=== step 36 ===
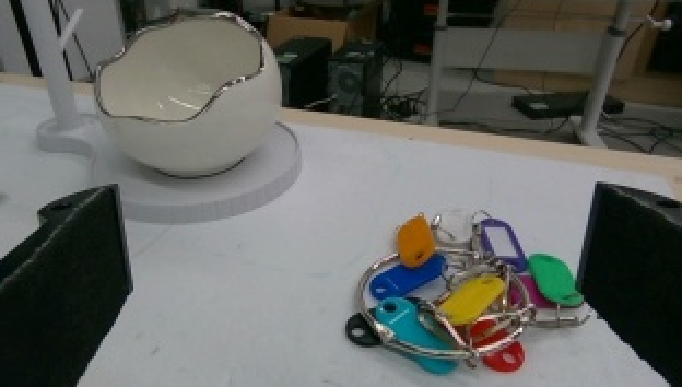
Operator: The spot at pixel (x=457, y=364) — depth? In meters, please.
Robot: approx. 0.225 m
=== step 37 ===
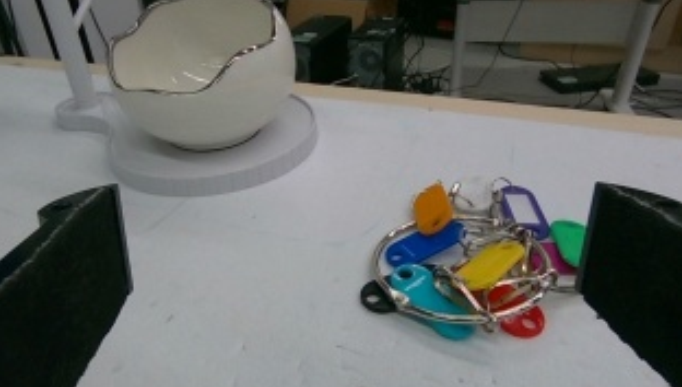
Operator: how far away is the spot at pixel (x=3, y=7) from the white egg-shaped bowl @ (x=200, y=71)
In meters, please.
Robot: approx. 1.198 m
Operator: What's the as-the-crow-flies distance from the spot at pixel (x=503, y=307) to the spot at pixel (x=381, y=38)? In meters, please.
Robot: approx. 1.612 m
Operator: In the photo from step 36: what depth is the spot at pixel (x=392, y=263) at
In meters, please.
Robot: approx. 0.288 m
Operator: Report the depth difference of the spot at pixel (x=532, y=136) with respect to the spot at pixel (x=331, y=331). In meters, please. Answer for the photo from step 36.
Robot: approx. 1.717 m
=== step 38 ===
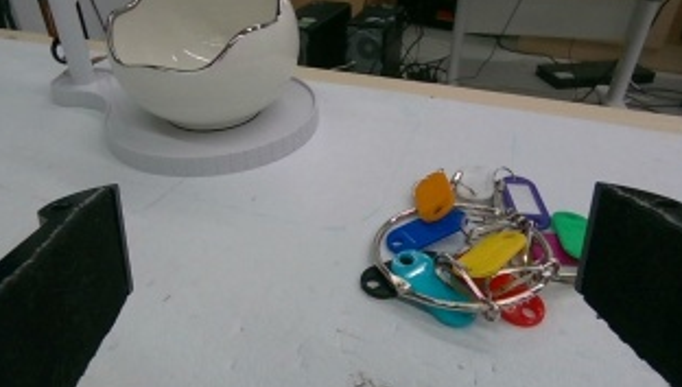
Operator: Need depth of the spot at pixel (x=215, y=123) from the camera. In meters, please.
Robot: approx. 0.323 m
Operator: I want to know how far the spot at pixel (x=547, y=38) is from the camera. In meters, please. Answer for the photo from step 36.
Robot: approx. 1.820 m
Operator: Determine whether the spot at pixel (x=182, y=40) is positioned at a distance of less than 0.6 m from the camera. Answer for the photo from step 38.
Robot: yes
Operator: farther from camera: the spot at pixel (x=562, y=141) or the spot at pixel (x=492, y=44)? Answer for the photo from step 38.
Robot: the spot at pixel (x=492, y=44)
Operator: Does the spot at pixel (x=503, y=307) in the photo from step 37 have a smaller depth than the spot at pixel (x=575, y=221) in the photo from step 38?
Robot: yes
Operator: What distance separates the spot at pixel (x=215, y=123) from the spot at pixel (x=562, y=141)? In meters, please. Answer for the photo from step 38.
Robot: approx. 0.251 m
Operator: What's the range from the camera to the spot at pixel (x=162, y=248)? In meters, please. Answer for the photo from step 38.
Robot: approx. 0.254 m
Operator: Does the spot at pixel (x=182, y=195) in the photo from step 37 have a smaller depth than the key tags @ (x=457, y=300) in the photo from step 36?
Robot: no
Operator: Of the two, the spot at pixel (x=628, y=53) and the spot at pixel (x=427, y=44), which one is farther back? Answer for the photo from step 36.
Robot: the spot at pixel (x=427, y=44)
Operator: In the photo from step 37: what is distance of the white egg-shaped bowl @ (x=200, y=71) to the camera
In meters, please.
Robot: approx. 0.381 m
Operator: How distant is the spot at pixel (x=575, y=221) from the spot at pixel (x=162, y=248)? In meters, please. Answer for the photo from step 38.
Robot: approx. 0.227 m
